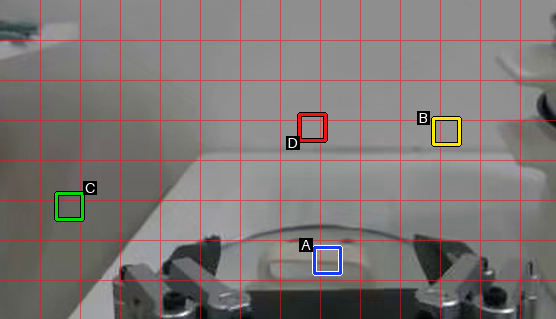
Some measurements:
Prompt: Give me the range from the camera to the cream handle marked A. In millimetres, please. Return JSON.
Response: {"answer_mm": 350}

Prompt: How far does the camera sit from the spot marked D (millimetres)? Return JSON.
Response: {"answer_mm": 703}

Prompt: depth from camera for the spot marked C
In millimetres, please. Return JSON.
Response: {"answer_mm": 813}

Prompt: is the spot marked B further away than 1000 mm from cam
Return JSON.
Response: {"answer": false}

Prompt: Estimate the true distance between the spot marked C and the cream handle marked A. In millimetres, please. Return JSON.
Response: {"answer_mm": 598}

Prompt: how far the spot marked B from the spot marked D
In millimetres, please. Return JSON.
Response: {"answer_mm": 190}

